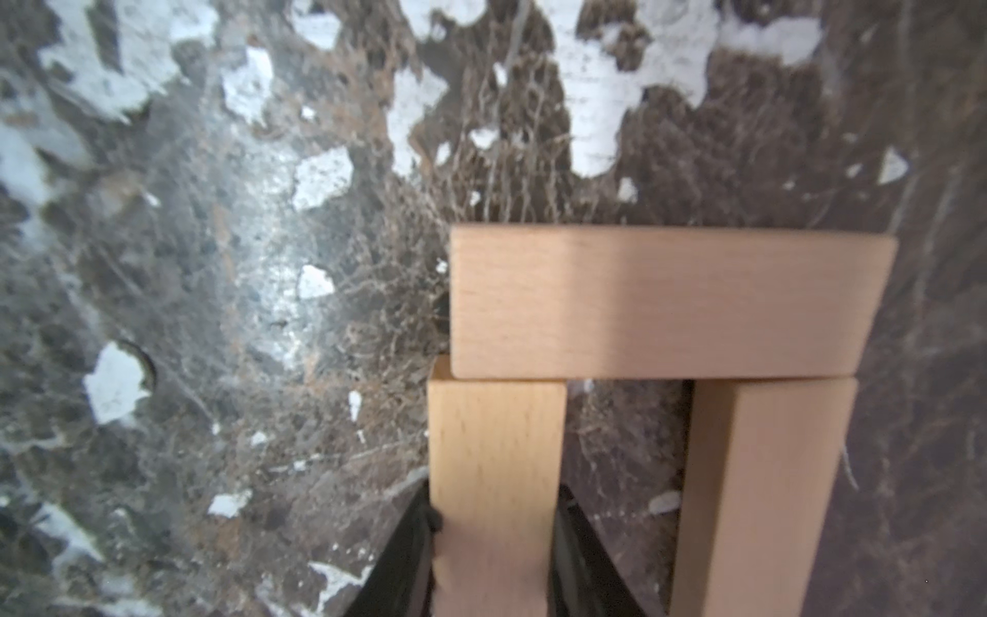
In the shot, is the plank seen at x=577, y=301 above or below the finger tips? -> above
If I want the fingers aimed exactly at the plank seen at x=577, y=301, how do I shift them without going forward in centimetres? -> 1.6 right and 6.0 up
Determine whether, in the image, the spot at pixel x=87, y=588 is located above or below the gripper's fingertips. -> below
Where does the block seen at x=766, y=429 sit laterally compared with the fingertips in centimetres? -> 6.2 right
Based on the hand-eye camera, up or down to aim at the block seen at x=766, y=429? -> up
